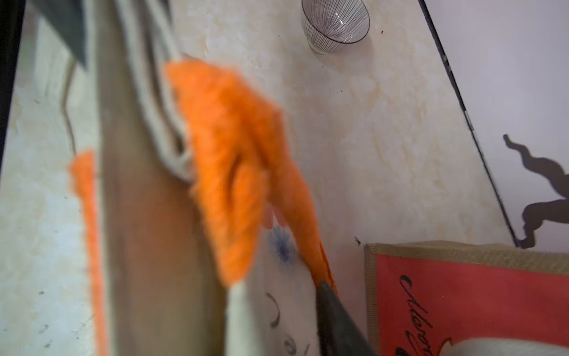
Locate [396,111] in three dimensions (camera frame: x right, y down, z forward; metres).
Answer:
(0.196, -0.109, 0.399)

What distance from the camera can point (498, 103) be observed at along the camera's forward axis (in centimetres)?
43.1

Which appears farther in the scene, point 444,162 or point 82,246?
point 444,162

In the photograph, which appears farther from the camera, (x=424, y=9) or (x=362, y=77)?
(x=424, y=9)

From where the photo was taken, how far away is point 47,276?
0.713 feet

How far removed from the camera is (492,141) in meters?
0.446

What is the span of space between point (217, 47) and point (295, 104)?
5.64 inches

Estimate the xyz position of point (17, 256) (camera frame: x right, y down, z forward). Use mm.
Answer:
(-270, 74, 214)

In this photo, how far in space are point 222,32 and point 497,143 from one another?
535 millimetres

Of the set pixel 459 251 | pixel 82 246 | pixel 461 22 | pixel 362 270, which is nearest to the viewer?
pixel 459 251

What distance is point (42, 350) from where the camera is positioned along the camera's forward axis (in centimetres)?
20.5

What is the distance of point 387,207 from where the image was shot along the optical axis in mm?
348

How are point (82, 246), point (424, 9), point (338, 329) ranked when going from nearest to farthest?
point (338, 329), point (82, 246), point (424, 9)

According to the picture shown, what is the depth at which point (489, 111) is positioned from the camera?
445mm

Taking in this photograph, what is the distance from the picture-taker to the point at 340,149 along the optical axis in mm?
349

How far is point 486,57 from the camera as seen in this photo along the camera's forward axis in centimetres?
43.6

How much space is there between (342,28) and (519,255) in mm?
364

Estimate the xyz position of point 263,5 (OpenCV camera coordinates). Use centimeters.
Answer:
(-3.7, -27.8, 37.3)

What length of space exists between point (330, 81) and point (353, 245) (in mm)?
246

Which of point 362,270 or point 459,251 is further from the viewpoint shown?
point 362,270

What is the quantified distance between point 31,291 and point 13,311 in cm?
1.9

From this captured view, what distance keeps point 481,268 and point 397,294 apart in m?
0.112

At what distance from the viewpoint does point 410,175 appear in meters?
0.374
